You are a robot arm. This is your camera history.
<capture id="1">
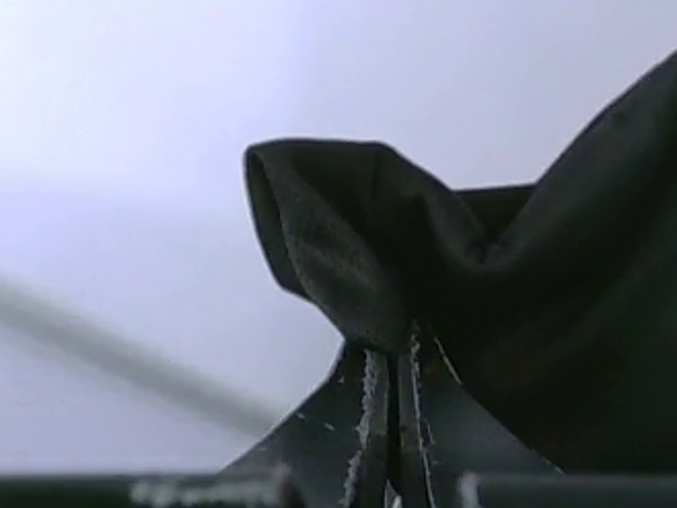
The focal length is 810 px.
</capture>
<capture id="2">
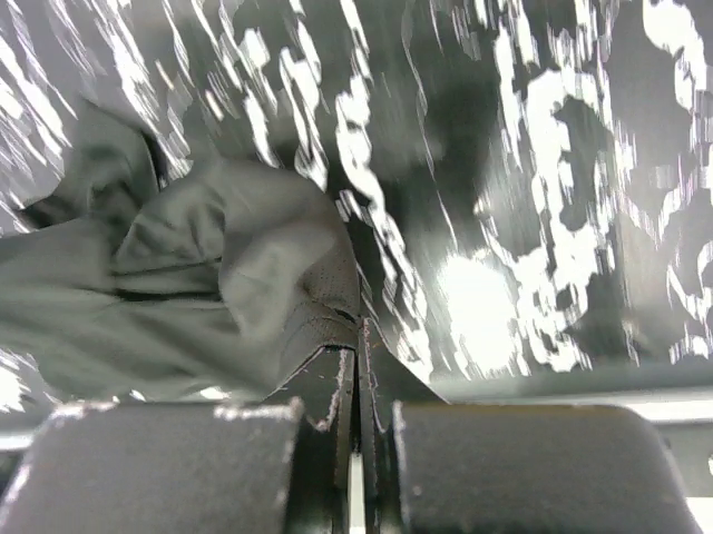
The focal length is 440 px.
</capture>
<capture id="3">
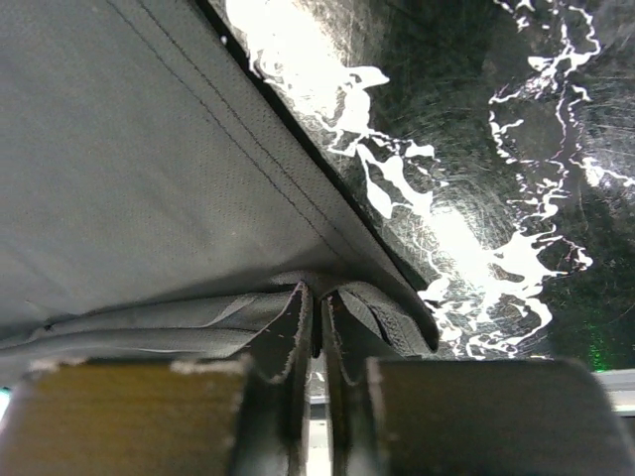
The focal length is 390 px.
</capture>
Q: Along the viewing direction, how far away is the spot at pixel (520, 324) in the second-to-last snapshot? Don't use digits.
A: three hundred forty-nine millimetres
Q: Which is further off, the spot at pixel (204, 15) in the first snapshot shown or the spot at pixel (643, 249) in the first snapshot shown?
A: the spot at pixel (204, 15) in the first snapshot shown
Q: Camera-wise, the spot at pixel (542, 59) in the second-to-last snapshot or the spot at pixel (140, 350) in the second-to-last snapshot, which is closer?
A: the spot at pixel (542, 59) in the second-to-last snapshot
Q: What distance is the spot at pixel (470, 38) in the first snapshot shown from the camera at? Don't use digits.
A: five hundred twelve millimetres
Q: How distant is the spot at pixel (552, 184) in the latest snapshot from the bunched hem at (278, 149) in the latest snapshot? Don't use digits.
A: eighty-one millimetres
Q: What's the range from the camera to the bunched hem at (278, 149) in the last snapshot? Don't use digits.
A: one hundred twenty millimetres
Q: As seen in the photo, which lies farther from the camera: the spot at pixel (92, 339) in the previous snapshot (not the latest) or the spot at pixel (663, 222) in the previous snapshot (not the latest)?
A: the spot at pixel (92, 339) in the previous snapshot (not the latest)
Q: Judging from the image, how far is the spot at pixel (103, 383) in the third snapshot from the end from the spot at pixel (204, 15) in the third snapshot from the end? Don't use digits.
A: six hundred eleven millimetres
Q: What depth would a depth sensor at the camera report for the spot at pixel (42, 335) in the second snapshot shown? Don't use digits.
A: three hundred eighty-seven millimetres
